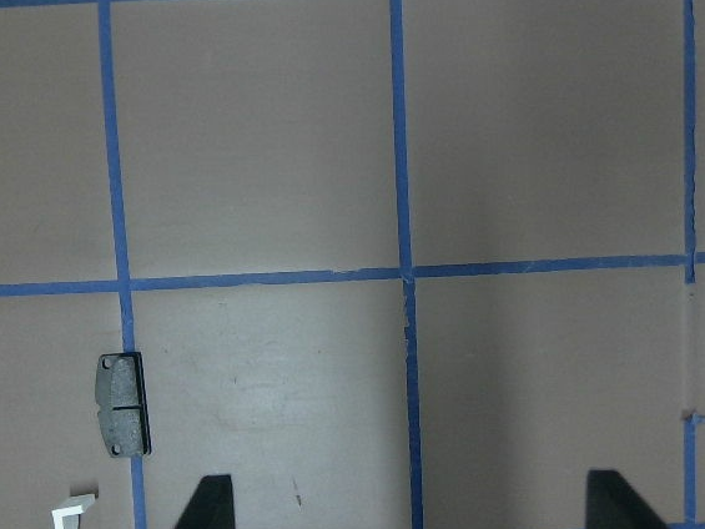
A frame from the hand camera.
Find the distance between the spot at (638, 251) and the camera. I need it in millimetres. Answer in JSON.
Answer:
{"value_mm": 491}
What's the 3D distance the spot at (136, 112) to the spot at (29, 499), in millimetres? Answer in JSON.
Answer:
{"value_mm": 345}
In this picture, how far from the camera is the spot at (10, 248), in millimetres? Answer in JSON.
Answer:
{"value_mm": 490}
Estimate the camera's range to the spot at (29, 499). I need it in millimetres. Answer in JSON.
Answer:
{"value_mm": 501}
Depth estimate for the spot at (136, 112), please. I need it in millimetres. Answer in JSON.
Answer:
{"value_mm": 485}
the depth at the spot at (49, 371), in millimetres? Answer in JSON.
Answer:
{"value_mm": 495}
